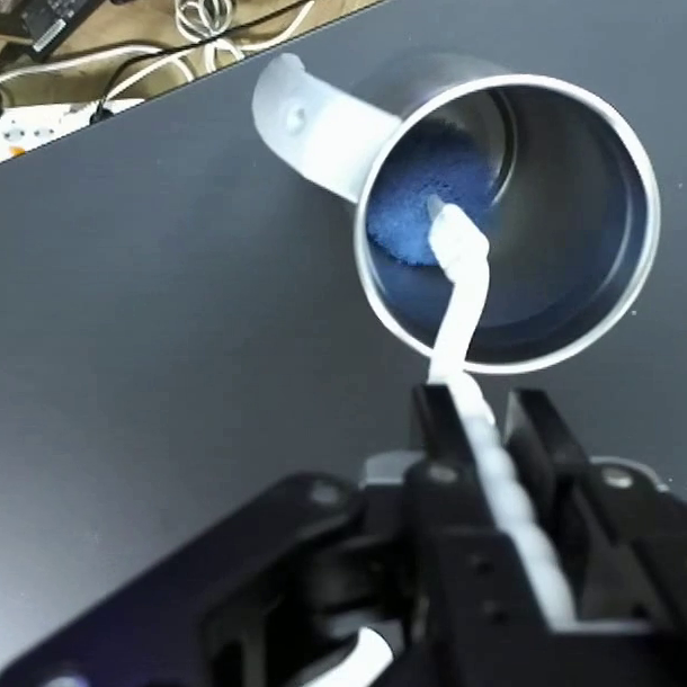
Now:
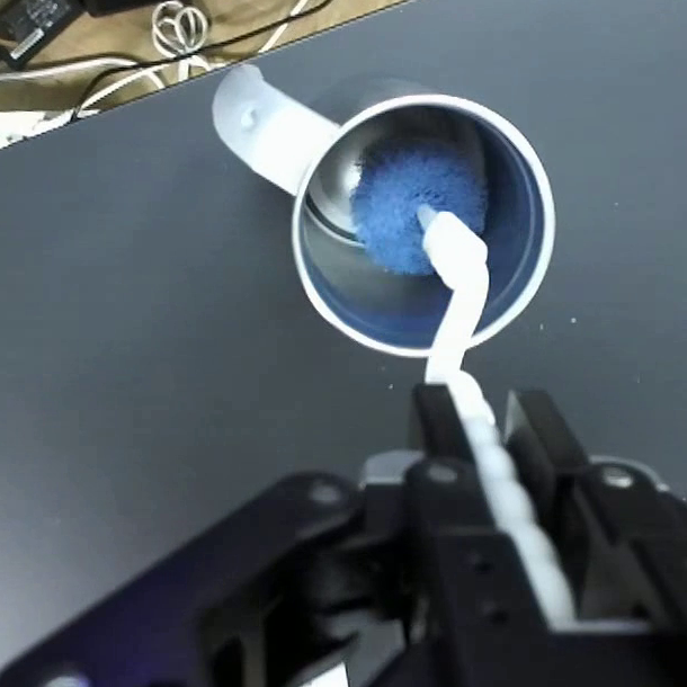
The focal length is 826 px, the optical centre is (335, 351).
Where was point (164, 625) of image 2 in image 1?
on the gripper
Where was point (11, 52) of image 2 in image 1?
[33, 45]
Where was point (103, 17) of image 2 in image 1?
[124, 4]
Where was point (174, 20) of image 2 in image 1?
[197, 3]
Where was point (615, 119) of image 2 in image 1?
out of view
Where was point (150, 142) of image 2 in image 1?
[181, 139]
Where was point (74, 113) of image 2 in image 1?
[100, 104]
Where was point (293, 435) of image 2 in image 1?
[344, 443]
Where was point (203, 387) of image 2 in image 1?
[247, 396]
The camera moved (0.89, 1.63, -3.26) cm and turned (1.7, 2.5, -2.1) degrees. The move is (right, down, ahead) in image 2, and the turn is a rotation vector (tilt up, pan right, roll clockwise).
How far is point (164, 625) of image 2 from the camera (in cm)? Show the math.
Same point in image 1: it moves with the camera, so can't triangulate
Depth by eye ~ 9.2 cm
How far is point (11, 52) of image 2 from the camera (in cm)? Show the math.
Same point in image 1: (33, 45)
Lens distortion: small
With the camera's turn undone = (33, 45) rotated by (-1.7, -2.5, 2.1) degrees = (6, 56)
Shift in x = 6 - 11 = -5 px, too small to triangulate
Depth by eye ~ 115.2 cm
